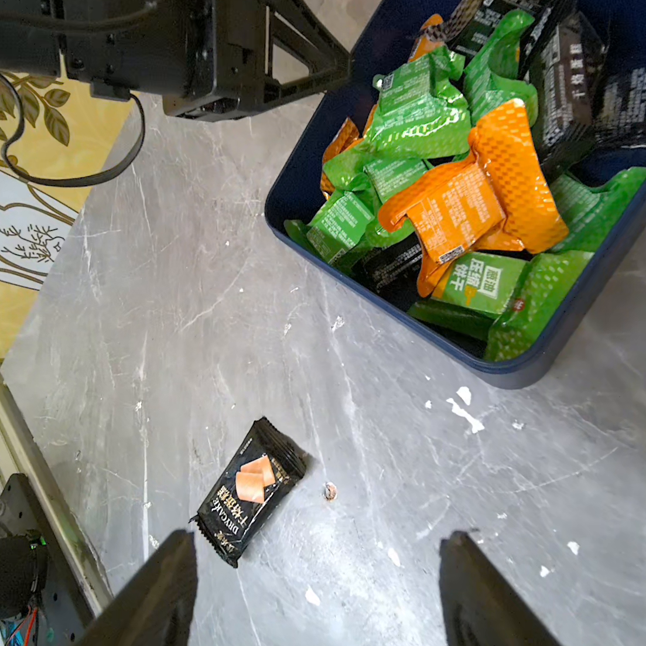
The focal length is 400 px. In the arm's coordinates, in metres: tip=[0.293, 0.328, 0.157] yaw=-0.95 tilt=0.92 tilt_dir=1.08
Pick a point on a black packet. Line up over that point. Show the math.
Black packet: at (230, 518)
Going straight down, the gripper lands at: (447, 508)
Error right in the picture ≈ -0.141 m
Error up in the picture ≈ -0.011 m
Picture right, in the arm's axes = (cos(yaw), sin(yaw)) = (cos(-0.95), sin(-0.95)) = (0.582, -0.813)
Picture up, in the arm's axes = (-sin(yaw), cos(yaw)) = (0.813, 0.582)
Move = error right × picture right + error up × picture up = -0.141 × (0.582, -0.813) + (-0.011) × (0.813, 0.582) = (-0.091, 0.108) m
Target = tip + move = (0.293, 0.328) + (-0.091, 0.108) = (0.202, 0.436) m
Distance to move = √((-0.091)² + 0.108²) = 0.141 m
Lined up already (within 0.02 m)? 0.141 ≥ 0.02, so no
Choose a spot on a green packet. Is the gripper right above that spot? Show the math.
Green packet: at (550, 276)
Going straight down, the gripper lands at: (447, 508)
Error right in the picture ≈ 0.066 m
Error up in the picture ≈ 0.104 m
Picture right, in the arm's axes = (cos(yaw), sin(yaw)) = (cos(-0.95), sin(-0.95)) = (0.582, -0.813)
Picture up, in the arm's axes = (-sin(yaw), cos(yaw)) = (0.813, 0.582)
Move = error right × picture right + error up × picture up = 0.066 × (0.582, -0.813) + 0.104 × (0.813, 0.582) = (0.123, 0.007) m
Target = tip + move = (0.293, 0.328) + (0.123, 0.007) = (0.416, 0.335) m
Distance to move = √(0.123² + 0.007²) = 0.123 m
Lined up (within 0.02 m)? 0.123 ≥ 0.02, so no
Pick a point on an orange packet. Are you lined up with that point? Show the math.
Orange packet: at (503, 152)
Going straight down, the gripper lands at: (447, 508)
Error right in the picture ≈ 0.054 m
Error up in the picture ≈ 0.159 m
Picture right, in the arm's axes = (cos(yaw), sin(yaw)) = (cos(-0.95), sin(-0.95)) = (0.582, -0.813)
Picture up, in the arm's axes = (-sin(yaw), cos(yaw)) = (0.813, 0.582)
Move = error right × picture right + error up × picture up = 0.054 × (0.582, -0.813) + 0.159 × (0.813, 0.582) = (0.161, 0.049) m
Target = tip + move = (0.293, 0.328) + (0.161, 0.049) = (0.454, 0.377) m
Distance to move = √(0.161² + 0.049²) = 0.168 m
Lined up (within 0.02 m)? 0.168 ≥ 0.02, so no
